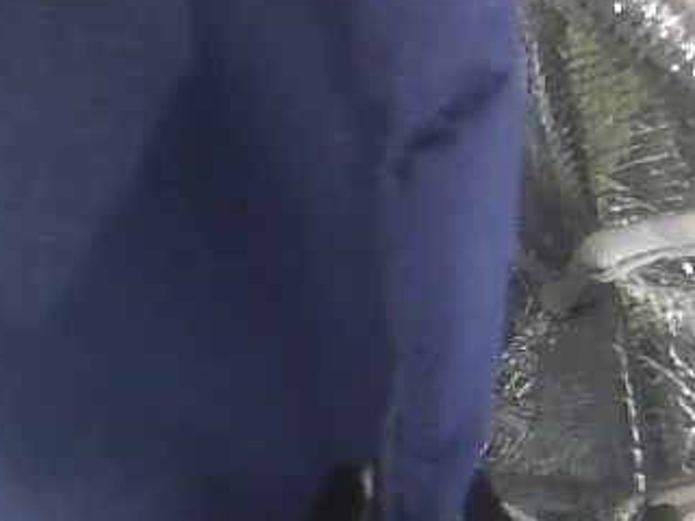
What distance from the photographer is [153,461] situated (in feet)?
0.43

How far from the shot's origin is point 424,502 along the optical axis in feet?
0.34

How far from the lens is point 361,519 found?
0.334 feet

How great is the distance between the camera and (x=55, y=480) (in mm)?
131
